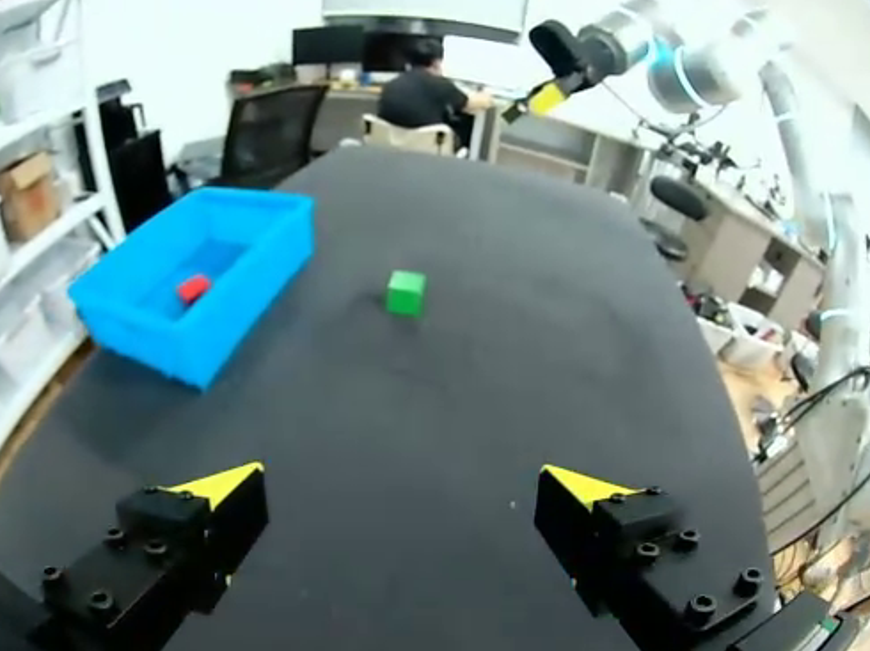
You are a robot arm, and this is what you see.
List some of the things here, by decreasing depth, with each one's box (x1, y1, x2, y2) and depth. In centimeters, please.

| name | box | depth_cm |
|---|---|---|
| black computer monitor | [293, 27, 366, 66] | 233.4 |
| black computer monitor | [360, 32, 442, 73] | 230.2 |
| beige chair | [362, 114, 467, 156] | 162.4 |
| white plastic bin | [696, 316, 735, 357] | 137.6 |
| black office chair | [641, 177, 708, 263] | 127.7 |
| black office chair | [204, 85, 328, 190] | 116.1 |
| blue plastic bin | [69, 188, 312, 388] | 42.8 |
| green cube | [385, 271, 426, 318] | 34.3 |
| red block | [178, 275, 211, 305] | 31.2 |

